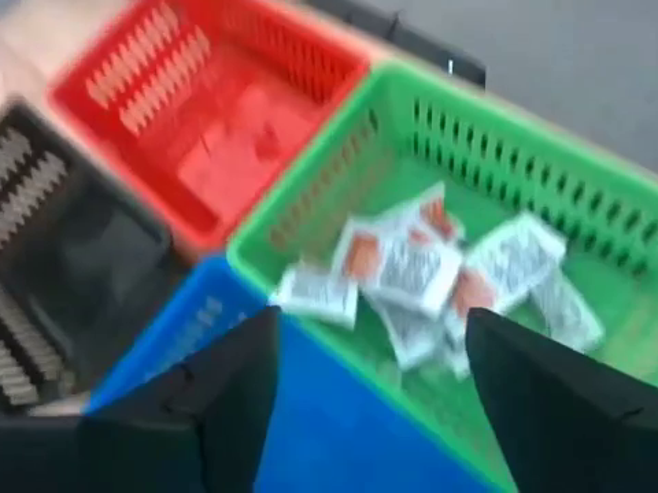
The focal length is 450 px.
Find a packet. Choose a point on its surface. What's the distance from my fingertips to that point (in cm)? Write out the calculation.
Where the fingertips would meet: pixel (375, 322), depth ≈ 10.9 cm
Packet: pixel (314, 293), depth ≈ 17.6 cm
Forward = object depth − fingertip depth = 17.6 − 10.9 = 6.7 cm
Right of the fingertips ≈ -1.7 cm
Down from the fingertips ≈ 0.0 cm
Straight-line distance = √(forward² + right² + down²) = √(6.7² + (-1.7)² + 0.0²) = 6.9 cm
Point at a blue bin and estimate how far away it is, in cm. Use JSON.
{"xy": [346, 445], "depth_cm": 20.3}
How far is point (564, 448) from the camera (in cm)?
6.9
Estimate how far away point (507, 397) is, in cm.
8.5
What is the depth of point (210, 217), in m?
0.256
